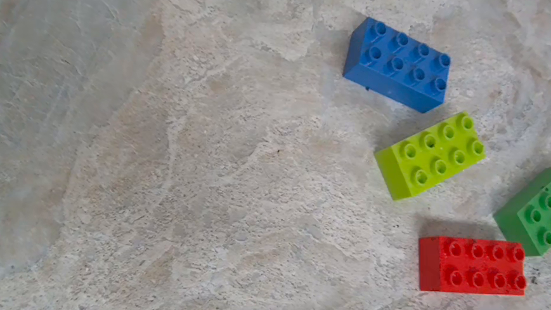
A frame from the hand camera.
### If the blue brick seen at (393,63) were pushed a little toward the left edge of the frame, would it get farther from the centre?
no

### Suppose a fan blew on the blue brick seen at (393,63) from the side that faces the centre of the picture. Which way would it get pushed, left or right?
right

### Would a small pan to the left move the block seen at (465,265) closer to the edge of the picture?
yes

